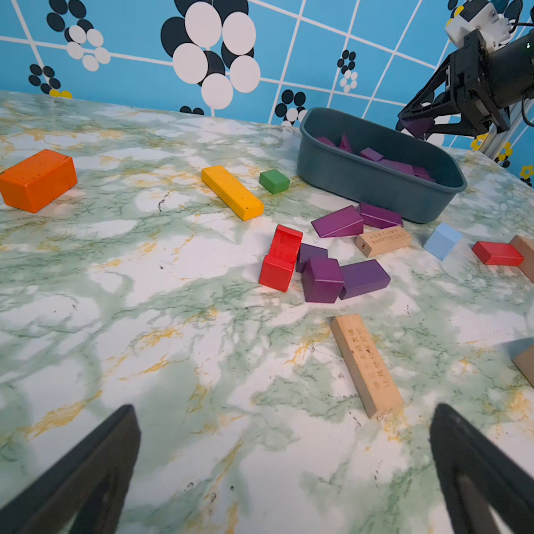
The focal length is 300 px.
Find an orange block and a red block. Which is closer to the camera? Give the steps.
Orange block: at (31, 184), depth: about 26.5 cm
Red block: at (494, 252), depth: about 39.9 cm
Depths: 26.5 < 39.9
Closer: orange block
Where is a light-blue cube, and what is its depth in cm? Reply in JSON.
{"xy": [447, 236], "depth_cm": 37.2}
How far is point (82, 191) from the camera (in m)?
0.32
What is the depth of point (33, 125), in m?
0.38
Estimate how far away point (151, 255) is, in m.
0.28
